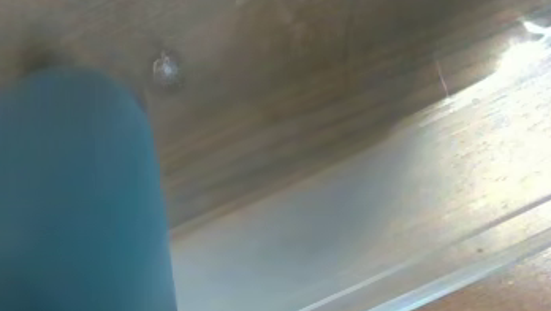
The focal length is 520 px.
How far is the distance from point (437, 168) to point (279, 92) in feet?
0.33

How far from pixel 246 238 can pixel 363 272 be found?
0.07 m

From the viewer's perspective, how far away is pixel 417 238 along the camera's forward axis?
305 millimetres

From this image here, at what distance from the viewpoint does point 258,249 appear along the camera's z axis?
11.06 inches

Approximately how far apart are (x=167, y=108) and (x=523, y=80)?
182mm

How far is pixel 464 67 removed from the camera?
275 millimetres

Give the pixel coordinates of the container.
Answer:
[344, 280]

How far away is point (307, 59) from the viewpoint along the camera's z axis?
25.3cm

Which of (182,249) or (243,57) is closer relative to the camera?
(243,57)

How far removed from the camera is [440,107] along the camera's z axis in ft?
0.92

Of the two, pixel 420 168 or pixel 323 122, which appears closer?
pixel 323 122

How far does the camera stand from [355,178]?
282 mm

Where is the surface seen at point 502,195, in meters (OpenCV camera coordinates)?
(0.124, 0.023, 0.309)

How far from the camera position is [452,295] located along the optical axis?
12.87 inches

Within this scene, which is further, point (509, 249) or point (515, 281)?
point (515, 281)

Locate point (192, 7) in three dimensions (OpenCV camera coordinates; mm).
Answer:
(-38, -67, 230)

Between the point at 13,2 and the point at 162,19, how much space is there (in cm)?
6.5

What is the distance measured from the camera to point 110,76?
0.754ft
